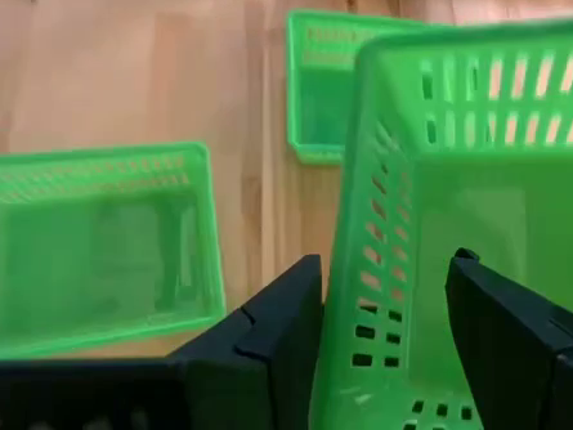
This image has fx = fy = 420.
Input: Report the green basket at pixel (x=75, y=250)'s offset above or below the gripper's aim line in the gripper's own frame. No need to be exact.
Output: Go 8 cm down.
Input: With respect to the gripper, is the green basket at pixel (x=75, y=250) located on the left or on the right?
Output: I'd say left.
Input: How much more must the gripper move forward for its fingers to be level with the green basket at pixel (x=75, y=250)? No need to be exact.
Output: Roughly 15 cm ahead of the tips.
